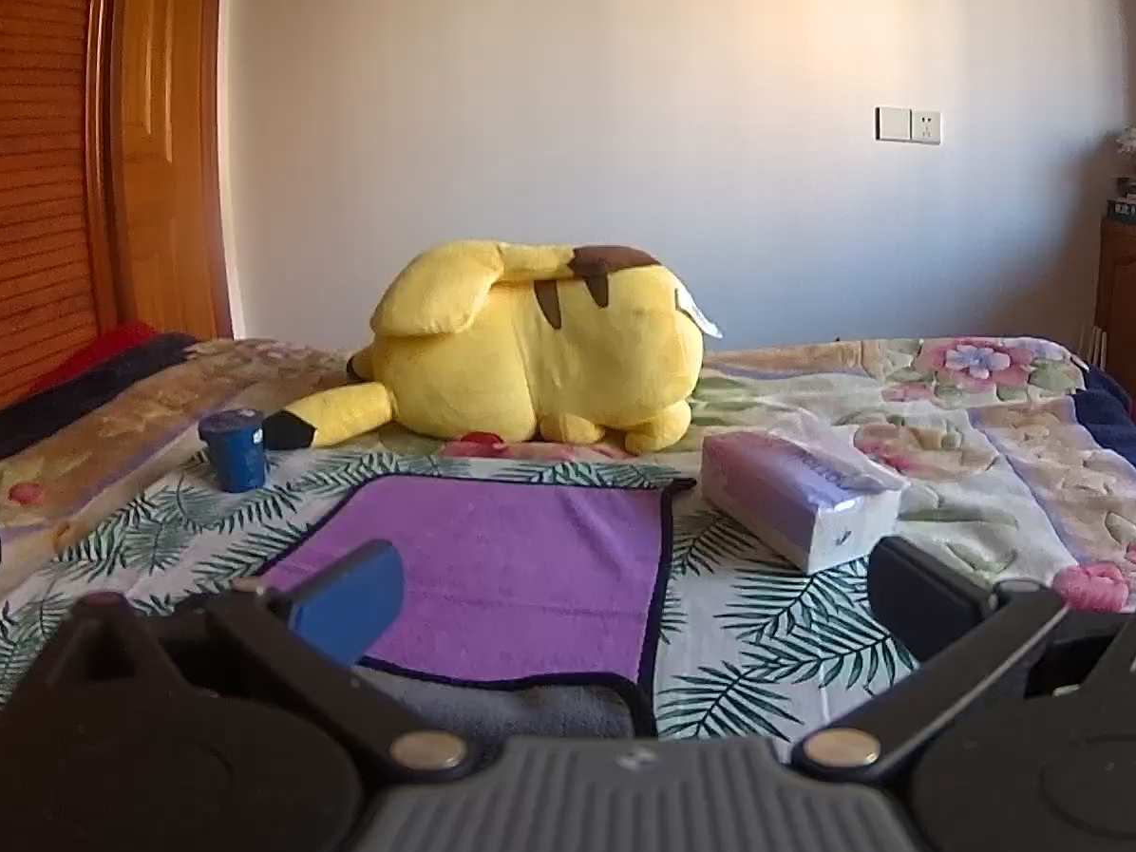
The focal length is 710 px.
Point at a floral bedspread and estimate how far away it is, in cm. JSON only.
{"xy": [769, 650], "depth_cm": 39.3}
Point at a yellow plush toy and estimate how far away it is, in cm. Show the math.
Position in the image: (511, 341)
Opposite edges: (491, 433), (493, 243)
Apparent size = sqrt((493 - 491)^2 + (433 - 243)^2) = 190 px
True size: about 21.0 cm
Distance from the camera = focal length * true size / apparent size = 710 * 21.0 / 190 = 78.5 cm
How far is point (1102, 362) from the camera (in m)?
1.516
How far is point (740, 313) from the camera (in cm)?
174.3
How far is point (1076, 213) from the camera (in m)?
1.552
